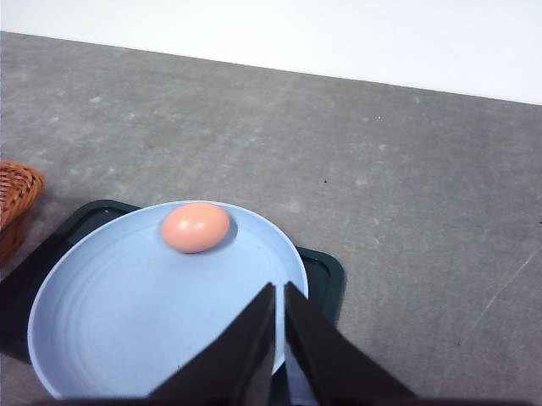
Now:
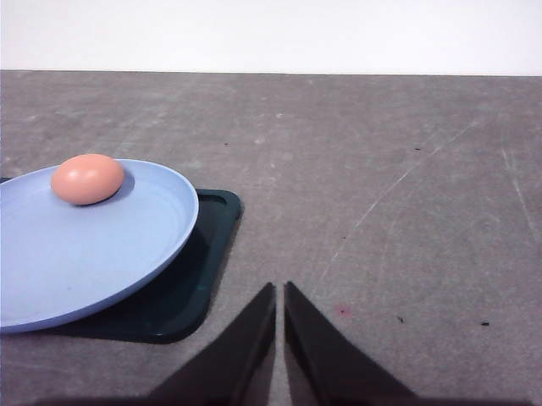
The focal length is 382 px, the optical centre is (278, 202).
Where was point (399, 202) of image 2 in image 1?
[521, 302]
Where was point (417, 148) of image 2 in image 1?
[541, 221]
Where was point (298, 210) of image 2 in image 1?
[406, 293]
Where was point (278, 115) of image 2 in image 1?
[381, 146]
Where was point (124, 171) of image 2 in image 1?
[229, 220]
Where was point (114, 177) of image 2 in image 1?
[221, 229]
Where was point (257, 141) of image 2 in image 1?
[358, 182]
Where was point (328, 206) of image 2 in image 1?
[439, 294]
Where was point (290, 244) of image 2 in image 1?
[397, 342]
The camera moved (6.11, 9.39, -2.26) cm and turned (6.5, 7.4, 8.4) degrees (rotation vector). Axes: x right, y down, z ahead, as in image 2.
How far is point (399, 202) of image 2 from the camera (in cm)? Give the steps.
Same point in image 1: (521, 302)
Lens distortion: small
With the camera's turn undone = (521, 302) rotated by (-6.5, -7.4, -8.4) degrees = (477, 309)
Parallax in y = 309 - 202 = 107 px
Pixels from centre = 309 - 202 = 107 px
Depth = (focal length * move down - pixels from centre * move ahead) / parallax = (382 * 9.39 - 107 * (-2.26)) / 107 = (3586.98 - (-241.82)) / 107 = 3828.8 / 107 = 35.8 cm
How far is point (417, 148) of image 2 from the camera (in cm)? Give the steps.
Same point in image 1: (541, 221)
Lens distortion: small
With the camera's turn undone = (541, 221) rotated by (-6.5, -7.4, -8.4) degrees = (478, 229)
Parallax in y = 229 - 148 = 81 px
Pixels from centre = 229 - 202 = 27 px
Depth = (focal length * move down - pixels from centre * move ahead) / parallax = (382 * 9.39 - 27 * (-2.26)) / 81 = (3586.98 - (-61.02)) / 81 = 3648 / 81 = 45.0 cm
